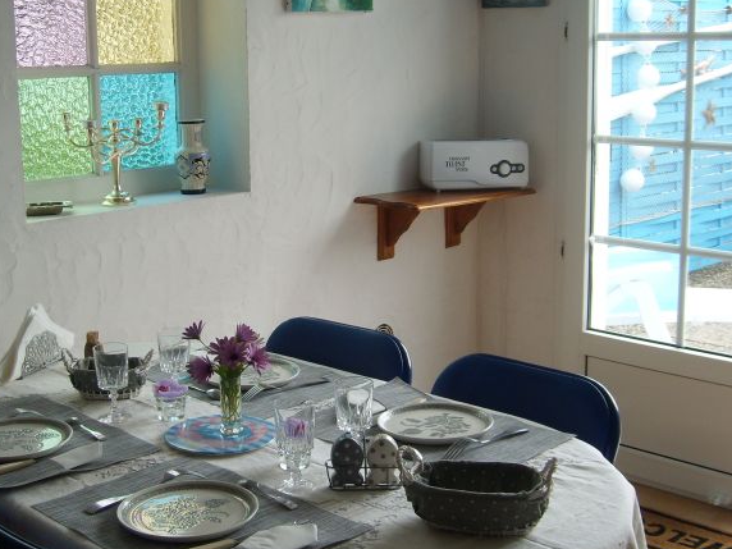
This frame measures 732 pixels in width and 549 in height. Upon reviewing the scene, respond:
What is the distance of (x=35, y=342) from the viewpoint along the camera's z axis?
256cm

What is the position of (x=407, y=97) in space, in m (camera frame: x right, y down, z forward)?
(0.14, -0.60, 3.81)

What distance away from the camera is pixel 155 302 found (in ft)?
10.5

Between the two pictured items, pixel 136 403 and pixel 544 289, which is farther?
pixel 544 289

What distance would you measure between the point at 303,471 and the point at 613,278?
2084 mm

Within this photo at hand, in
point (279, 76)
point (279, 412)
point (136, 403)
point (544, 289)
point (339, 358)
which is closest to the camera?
point (279, 412)

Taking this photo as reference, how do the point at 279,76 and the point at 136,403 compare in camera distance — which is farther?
the point at 279,76

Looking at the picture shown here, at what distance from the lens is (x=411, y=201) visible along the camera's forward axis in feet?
11.9

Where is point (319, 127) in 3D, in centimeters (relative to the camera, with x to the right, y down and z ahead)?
(-15, -46, 354)

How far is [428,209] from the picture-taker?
145 inches

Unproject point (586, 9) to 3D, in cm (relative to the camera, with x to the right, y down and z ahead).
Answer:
(72, -87, 371)

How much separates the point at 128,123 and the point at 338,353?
100 cm

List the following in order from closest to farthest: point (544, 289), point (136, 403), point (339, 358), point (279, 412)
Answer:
point (279, 412)
point (136, 403)
point (339, 358)
point (544, 289)

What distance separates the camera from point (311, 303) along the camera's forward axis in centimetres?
362

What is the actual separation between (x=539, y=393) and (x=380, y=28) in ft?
5.45

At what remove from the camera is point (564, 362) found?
398cm

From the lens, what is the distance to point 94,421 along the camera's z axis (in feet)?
7.43

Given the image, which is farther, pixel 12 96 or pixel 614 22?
pixel 614 22

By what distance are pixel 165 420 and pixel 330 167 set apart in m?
1.50

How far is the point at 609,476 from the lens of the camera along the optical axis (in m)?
1.99

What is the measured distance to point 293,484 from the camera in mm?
1958

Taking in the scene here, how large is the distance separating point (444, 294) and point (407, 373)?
1386 mm

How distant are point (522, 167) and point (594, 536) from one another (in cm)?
222
